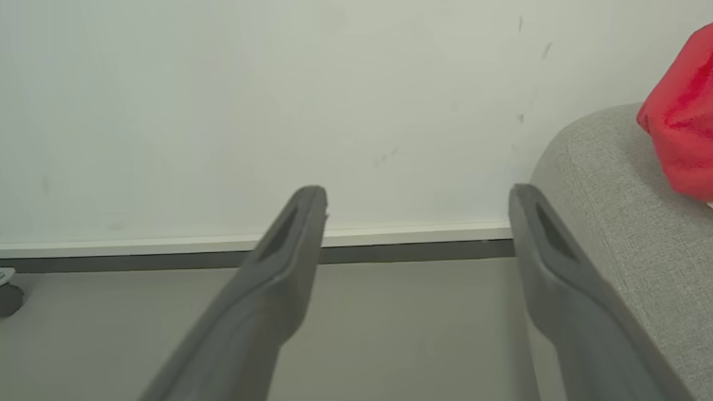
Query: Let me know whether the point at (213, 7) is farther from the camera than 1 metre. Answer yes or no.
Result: no
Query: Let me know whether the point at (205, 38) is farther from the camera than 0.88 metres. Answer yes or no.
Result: no
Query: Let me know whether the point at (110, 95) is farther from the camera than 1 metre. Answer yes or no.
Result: no
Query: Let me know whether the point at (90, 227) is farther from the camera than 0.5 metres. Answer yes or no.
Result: yes
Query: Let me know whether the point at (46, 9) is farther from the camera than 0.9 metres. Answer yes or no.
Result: no
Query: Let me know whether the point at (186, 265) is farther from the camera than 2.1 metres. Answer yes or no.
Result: no
